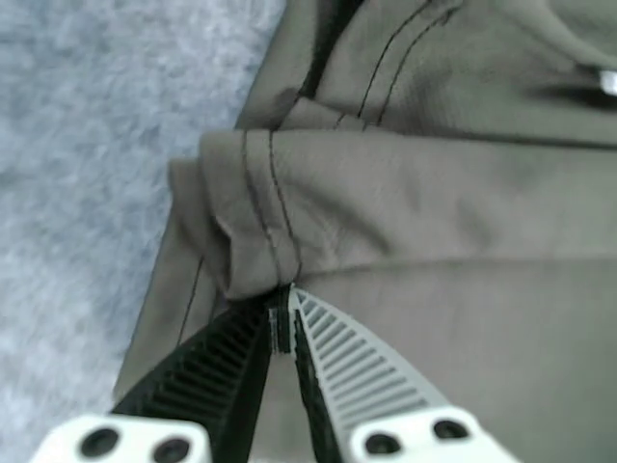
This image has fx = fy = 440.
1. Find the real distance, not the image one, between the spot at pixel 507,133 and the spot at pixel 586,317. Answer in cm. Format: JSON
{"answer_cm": 6.5}
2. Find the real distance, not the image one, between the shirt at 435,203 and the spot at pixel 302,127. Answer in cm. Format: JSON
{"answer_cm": 4.2}
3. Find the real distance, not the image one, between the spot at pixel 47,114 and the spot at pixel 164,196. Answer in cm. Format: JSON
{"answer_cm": 3.5}
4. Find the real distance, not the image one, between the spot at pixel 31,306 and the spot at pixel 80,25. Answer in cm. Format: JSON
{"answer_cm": 7.8}
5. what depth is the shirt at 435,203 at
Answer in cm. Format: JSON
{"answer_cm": 12.2}
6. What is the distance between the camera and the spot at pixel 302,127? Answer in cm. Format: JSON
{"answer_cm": 11.6}
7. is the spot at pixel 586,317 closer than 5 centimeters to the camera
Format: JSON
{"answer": false}
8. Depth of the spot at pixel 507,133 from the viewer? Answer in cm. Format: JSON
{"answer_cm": 11.9}
